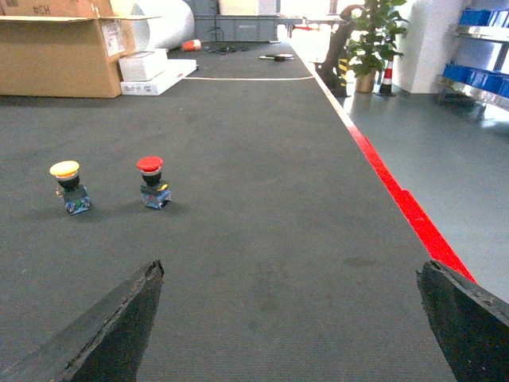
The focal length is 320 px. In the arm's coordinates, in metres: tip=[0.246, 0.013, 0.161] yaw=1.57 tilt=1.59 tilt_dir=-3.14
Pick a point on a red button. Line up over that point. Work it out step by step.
Red button: at (152, 181)
Spot straight below the gripper: below the image
Gap right in the image: about -0.182 m
Gap up in the image: about 0.364 m
Image right, in the arm's axes = (cos(yaw), sin(yaw)) = (cos(1.57), sin(1.57)) = (0.001, 1.000)
Image up, in the arm's axes = (-sin(yaw), cos(yaw)) = (-1.000, 0.001)
Move = gap right * image right + gap up * image up = -0.182 * (0.001, 1.000) + 0.364 * (-1.000, 0.001) = (-0.364, -0.182) m
New position = tip + move = (0.246, 0.013) + (-0.364, -0.182) = (-0.118, -0.169) m
Length of the move = sqrt((-0.364)^2 + (-0.182)^2) = 0.407 m
Lined up before the move (within 0.02 m)? 0.407 >= 0.02, so no
